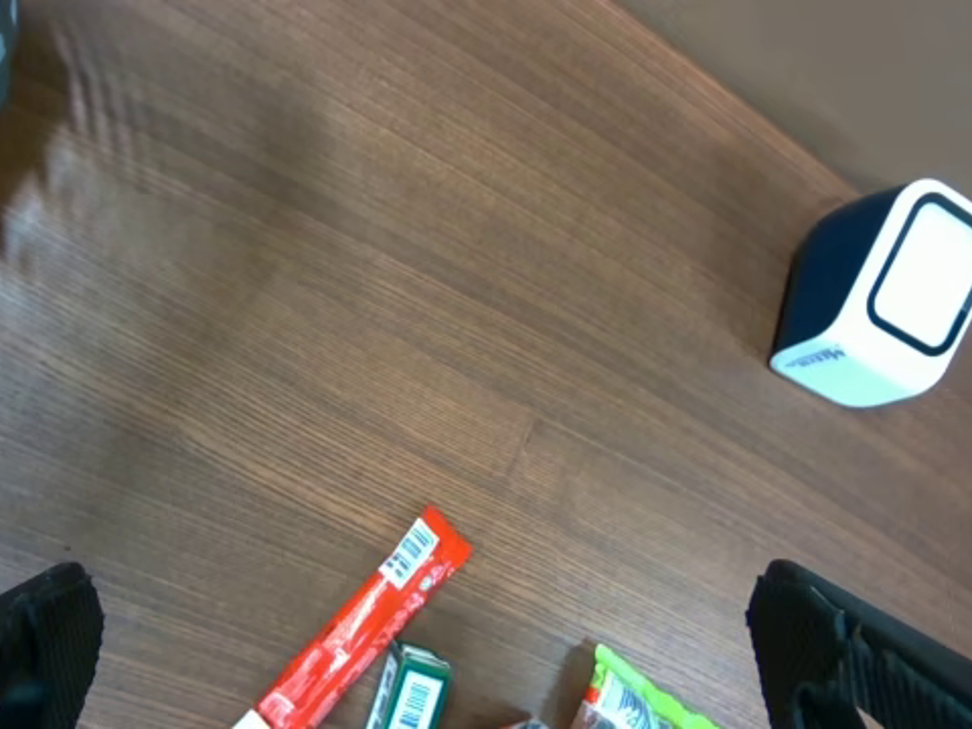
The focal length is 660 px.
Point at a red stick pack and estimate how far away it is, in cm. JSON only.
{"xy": [379, 616], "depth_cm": 31.9}
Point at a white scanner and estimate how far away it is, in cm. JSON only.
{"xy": [894, 298], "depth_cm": 38.2}
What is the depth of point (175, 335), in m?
0.314
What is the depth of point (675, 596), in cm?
38.4
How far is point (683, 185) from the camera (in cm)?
43.4
